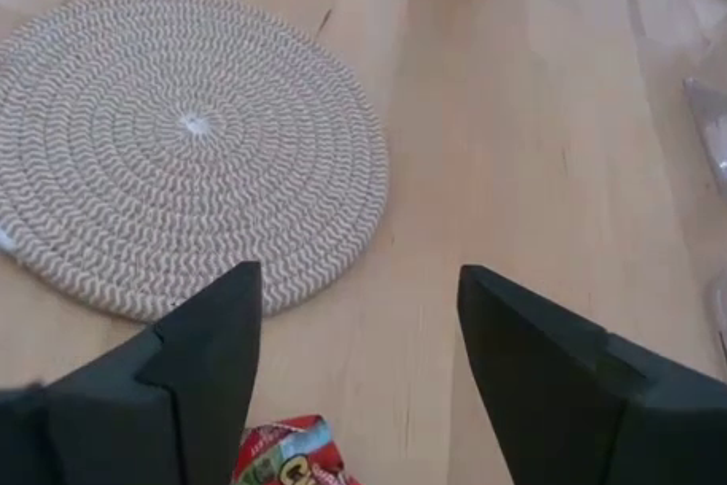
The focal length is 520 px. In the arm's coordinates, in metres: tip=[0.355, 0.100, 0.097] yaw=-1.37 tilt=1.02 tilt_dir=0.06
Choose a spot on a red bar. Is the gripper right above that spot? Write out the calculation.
Red bar: at (290, 461)
Spot straight below the gripper: (287, 413)
Gap right in the picture ≈ 0.002 m
Gap up in the picture ≈ -0.016 m
Picture right, in the arm's axes = (cos(yaw), sin(yaw)) = (cos(-1.37), sin(-1.37)) = (0.199, -0.980)
Picture up, in the arm's axes = (-sin(yaw), cos(yaw)) = (0.980, 0.199)
Move = gap right × picture right + gap up × picture up = 0.002 × (0.199, -0.980) + (-0.016) × (0.980, 0.199) = (-0.015, -0.005) m
Goal = tip + move = (0.355, 0.100) + (-0.015, -0.005) = (0.340, 0.095) m
Distance to move = √((-0.015)² + (-0.005)²) = 0.016 m
Lined up (within 0.02 m)? 0.016 < 0.02, so yes
